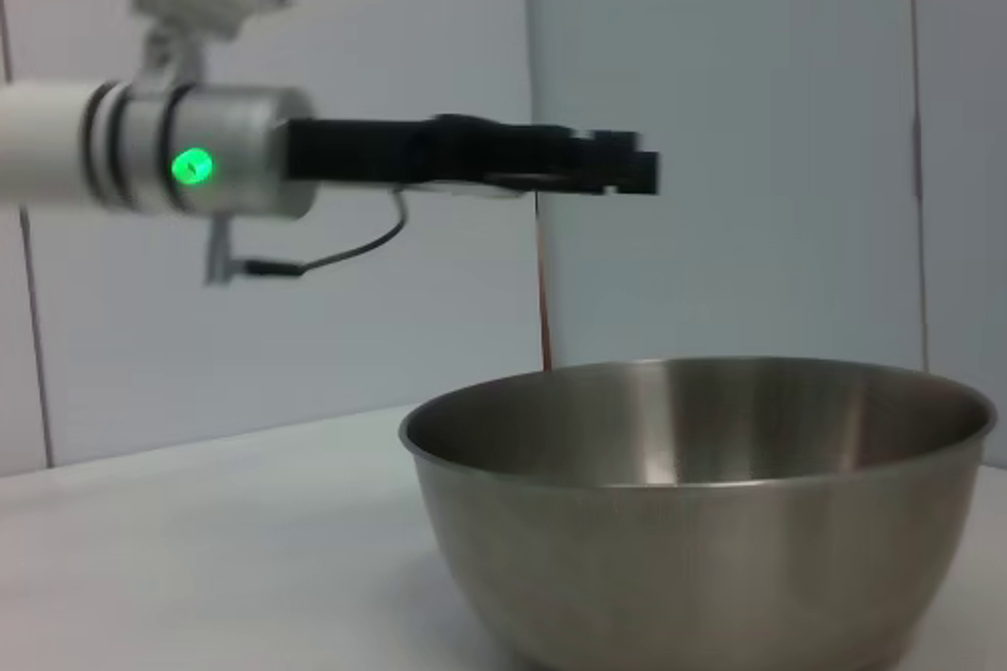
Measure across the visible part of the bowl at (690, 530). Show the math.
Real span ≈ 17.9 cm
Edges: (434, 529), (962, 529)
Span in the image = 962 - 434 = 528 px
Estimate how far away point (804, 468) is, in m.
0.526
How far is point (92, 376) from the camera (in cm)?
83.3
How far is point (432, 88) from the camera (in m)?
0.958
